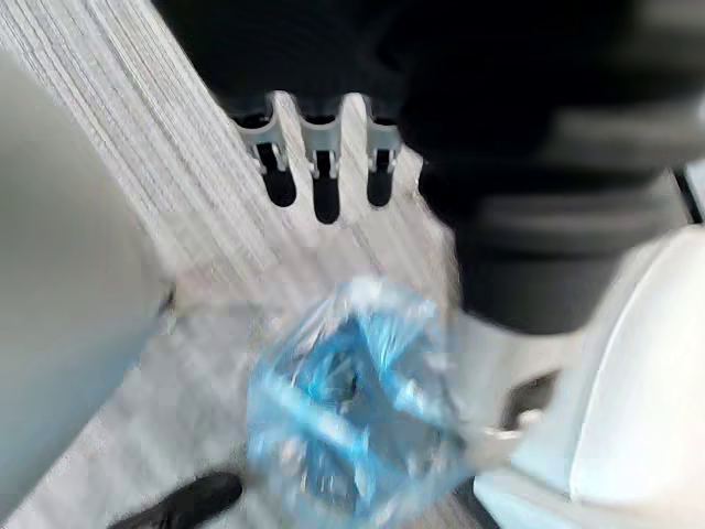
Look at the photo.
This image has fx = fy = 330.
the point at (266, 345) depth (from camera):
58.1 cm
the point at (462, 276) z-depth:
6.7 cm
lens-to-point at (671, 342) distance:
47.8 cm
